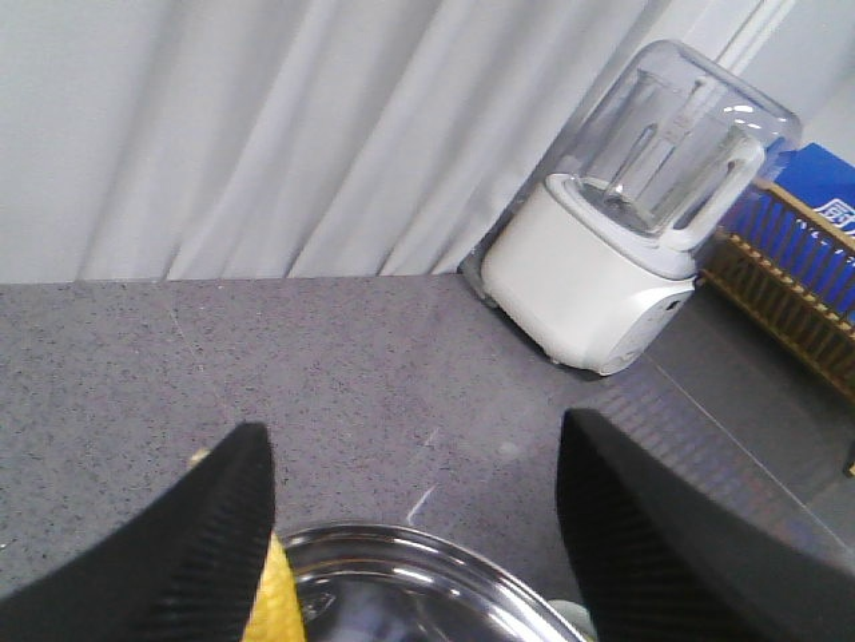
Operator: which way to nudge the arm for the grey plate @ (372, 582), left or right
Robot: Left
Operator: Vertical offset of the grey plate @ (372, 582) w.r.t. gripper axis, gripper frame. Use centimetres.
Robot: Down by 19.1 centimeters
